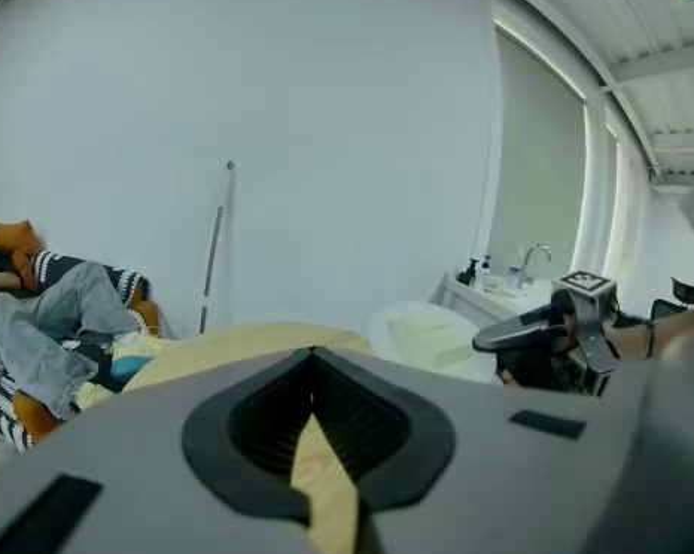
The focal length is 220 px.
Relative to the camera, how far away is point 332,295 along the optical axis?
0.948 meters

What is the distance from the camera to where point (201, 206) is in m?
0.711

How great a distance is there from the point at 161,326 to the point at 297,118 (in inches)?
42.10

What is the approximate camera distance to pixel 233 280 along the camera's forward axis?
0.828m

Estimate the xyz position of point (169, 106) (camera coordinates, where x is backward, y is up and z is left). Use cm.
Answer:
(-54.6, 64.9, 68.0)

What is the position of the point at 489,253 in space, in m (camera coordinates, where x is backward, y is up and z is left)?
(-1.143, 0.104, -0.774)

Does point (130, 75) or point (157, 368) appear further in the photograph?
point (130, 75)

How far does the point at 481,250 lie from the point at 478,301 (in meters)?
0.332

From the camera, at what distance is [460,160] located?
0.904 metres

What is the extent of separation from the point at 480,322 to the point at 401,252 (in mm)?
429

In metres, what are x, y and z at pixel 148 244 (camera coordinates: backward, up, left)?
(-0.698, 0.104, 0.804)

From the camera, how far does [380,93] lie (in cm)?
73.2

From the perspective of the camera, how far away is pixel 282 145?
71.4 cm

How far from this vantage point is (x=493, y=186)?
38.66 inches

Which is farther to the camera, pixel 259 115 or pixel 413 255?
pixel 413 255

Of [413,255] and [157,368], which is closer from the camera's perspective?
[157,368]

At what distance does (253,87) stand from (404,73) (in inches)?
25.14

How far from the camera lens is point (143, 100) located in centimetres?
50.0

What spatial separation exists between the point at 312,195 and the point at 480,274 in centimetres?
78.1

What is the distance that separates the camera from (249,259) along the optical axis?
819 millimetres

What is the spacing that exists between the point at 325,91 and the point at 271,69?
0.766 ft
